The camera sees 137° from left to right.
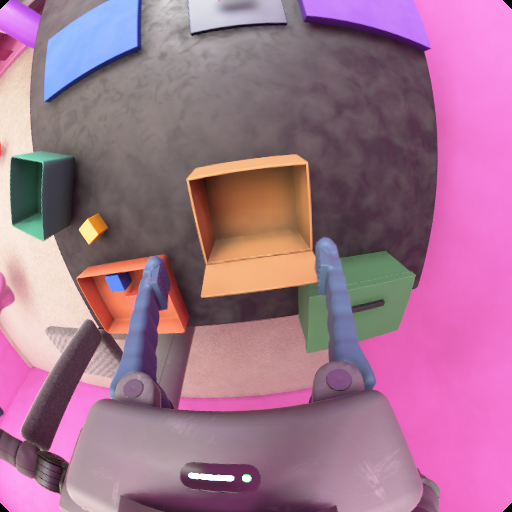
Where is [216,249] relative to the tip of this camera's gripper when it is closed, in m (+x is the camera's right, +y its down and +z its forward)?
(-0.048, -0.016, 0.153)

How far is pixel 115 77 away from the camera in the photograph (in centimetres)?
22.4

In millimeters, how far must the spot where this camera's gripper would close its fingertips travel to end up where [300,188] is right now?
173

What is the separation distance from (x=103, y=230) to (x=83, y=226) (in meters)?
0.042

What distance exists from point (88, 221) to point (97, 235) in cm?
3.2

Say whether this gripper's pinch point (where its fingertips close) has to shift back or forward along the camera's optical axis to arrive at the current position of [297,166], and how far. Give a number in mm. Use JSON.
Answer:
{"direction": "forward", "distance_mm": 108}

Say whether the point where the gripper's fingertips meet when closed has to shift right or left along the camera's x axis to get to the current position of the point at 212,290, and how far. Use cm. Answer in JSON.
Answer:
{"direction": "left", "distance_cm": 3.9}

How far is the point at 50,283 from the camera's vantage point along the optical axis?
127.8cm

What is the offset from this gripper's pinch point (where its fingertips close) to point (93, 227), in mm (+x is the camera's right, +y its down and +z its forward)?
(-282, -58, 133)

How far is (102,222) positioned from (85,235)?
0.043 meters

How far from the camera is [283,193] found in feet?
1.111

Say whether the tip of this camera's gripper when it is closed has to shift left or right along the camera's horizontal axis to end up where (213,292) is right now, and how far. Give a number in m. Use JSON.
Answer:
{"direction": "left", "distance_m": 0.037}

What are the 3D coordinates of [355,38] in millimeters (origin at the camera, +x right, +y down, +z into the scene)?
(178, -389, 209)

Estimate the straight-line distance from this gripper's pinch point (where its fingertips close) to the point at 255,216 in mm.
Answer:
192

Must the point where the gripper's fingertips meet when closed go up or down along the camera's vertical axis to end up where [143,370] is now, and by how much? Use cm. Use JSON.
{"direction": "down", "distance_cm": 4.5}

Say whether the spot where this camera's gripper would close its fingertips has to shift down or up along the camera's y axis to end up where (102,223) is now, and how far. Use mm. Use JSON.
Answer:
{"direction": "up", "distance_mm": 68}

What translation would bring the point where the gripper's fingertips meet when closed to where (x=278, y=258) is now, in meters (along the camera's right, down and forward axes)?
(0.044, -0.003, 0.110)

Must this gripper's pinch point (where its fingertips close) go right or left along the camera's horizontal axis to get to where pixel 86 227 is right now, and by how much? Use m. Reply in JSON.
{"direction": "left", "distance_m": 0.300}

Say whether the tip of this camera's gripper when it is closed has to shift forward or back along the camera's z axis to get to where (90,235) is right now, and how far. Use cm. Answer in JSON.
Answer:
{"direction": "forward", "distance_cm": 13.8}

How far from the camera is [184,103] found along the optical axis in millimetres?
266
